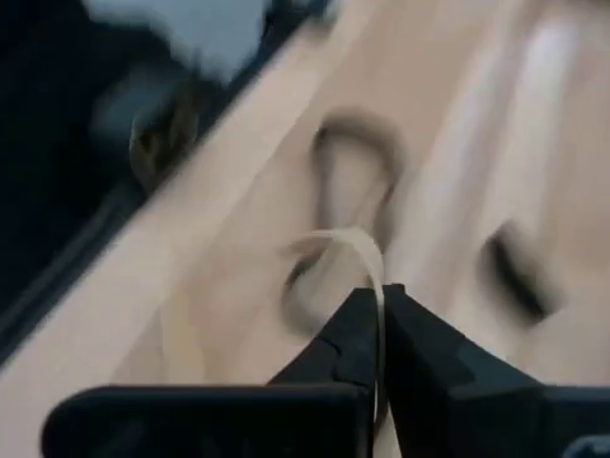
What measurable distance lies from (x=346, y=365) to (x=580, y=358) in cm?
21.6

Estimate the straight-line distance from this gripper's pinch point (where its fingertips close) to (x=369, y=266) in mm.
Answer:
125

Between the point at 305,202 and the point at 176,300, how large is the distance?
3.66 inches

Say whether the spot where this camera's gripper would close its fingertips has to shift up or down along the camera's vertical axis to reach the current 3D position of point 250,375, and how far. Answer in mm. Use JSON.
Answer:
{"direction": "down", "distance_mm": 52}

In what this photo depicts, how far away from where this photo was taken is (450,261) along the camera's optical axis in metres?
0.240

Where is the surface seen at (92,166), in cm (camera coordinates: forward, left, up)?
(24.1, 12.0, 3.6)

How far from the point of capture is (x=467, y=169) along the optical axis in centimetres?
27.8

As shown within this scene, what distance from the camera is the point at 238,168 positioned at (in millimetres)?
264

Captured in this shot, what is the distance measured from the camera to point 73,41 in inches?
12.41

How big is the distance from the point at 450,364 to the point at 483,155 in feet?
0.848

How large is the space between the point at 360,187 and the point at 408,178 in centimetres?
3.5

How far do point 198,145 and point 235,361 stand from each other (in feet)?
0.460

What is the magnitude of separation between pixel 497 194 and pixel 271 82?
0.180 metres

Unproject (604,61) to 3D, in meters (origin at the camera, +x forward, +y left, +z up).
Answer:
(0.357, -0.276, 0.154)

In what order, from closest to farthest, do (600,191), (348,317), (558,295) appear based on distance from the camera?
(348,317) < (558,295) < (600,191)

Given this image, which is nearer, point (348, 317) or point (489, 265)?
point (348, 317)

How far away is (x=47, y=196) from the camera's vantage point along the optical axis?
245 mm

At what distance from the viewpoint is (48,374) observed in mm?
197

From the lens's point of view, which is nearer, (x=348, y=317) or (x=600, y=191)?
(x=348, y=317)

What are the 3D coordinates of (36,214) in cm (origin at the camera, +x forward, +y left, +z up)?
(23.9, 14.9, 0.8)

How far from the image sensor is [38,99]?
28.3 centimetres

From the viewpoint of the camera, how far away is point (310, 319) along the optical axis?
217 mm

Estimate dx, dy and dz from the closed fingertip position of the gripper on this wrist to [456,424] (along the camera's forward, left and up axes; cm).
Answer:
(-5.8, 0.0, -0.5)

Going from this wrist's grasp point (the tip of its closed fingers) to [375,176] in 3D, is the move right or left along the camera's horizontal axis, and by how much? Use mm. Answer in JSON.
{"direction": "right", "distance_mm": 28}

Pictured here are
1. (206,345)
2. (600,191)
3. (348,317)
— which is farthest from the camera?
(600,191)

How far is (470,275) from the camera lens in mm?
236

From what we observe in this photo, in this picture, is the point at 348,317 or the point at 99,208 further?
the point at 99,208
